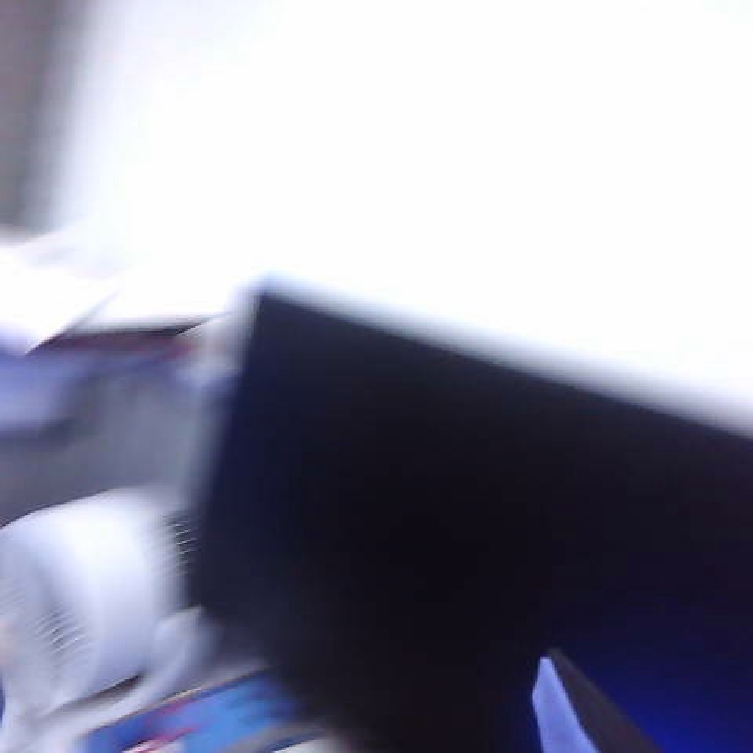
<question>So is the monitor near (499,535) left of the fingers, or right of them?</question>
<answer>right</answer>
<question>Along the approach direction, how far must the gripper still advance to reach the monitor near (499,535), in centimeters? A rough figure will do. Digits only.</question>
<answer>28</answer>
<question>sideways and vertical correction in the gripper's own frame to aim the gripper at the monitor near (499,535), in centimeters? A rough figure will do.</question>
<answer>right 11 / down 25</answer>
